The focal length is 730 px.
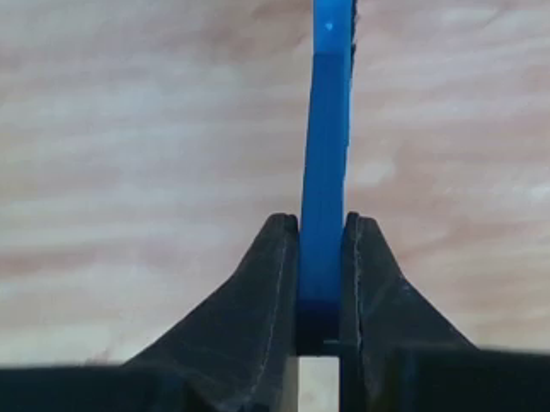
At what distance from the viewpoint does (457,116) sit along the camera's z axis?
32.0cm

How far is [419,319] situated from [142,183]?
0.875 ft

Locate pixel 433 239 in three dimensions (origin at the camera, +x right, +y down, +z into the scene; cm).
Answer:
(7.6, 1.5, 34.7)

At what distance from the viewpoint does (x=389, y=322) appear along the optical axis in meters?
0.089

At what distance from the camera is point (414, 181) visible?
33.5cm

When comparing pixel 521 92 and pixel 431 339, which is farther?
pixel 521 92

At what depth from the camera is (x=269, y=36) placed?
309mm

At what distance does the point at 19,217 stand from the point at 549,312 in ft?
0.859

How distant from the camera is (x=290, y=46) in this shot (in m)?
0.311

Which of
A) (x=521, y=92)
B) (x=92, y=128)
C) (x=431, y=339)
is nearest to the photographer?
(x=431, y=339)

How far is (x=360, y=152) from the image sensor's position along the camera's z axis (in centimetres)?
33.0

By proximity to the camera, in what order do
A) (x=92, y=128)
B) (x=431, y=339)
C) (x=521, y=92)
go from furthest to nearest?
(x=92, y=128)
(x=521, y=92)
(x=431, y=339)

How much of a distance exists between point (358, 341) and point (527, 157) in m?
0.266

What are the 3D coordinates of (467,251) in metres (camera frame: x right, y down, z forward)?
(0.093, 0.021, 0.349)

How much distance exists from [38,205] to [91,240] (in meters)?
0.030

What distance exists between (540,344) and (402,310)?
30.6cm

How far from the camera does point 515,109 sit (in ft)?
1.038

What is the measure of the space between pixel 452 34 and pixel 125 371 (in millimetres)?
292

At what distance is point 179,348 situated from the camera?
83mm

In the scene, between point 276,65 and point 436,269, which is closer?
point 276,65

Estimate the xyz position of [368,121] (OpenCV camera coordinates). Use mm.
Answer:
(43, -38, 323)

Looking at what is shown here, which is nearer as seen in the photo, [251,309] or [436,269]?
[251,309]

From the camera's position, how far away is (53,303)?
37.6cm
